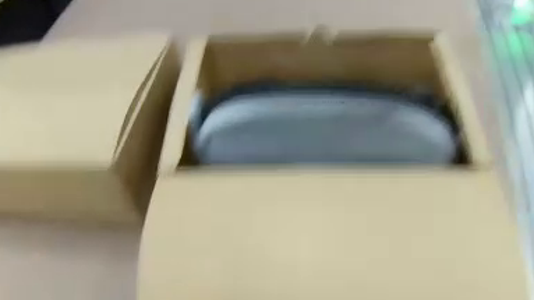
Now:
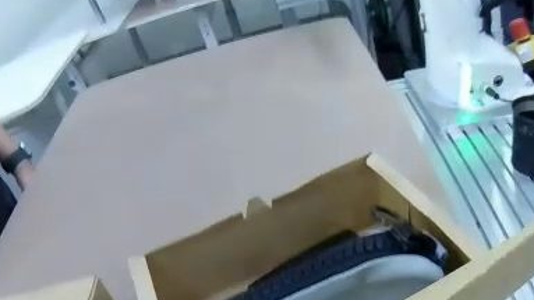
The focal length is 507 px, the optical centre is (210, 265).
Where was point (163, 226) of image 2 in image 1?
[230, 18]
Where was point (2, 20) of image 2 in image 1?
out of view
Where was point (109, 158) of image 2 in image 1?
out of view
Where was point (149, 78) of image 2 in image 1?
out of view
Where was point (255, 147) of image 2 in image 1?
out of view
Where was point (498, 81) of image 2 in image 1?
out of view
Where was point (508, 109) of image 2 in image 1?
out of view
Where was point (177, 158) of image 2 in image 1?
out of view
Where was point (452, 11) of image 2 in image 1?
out of view
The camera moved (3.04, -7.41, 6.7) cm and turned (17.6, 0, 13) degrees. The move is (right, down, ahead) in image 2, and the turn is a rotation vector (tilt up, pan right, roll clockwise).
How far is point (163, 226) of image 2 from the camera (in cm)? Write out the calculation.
Match in image 1: (230, 18)
Lens distortion: too large to triangulate
Estimated depth ~ 59.3 cm
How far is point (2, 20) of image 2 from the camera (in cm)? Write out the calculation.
Match in image 1: out of view, so can't triangulate
Estimated depth ~ 233.7 cm
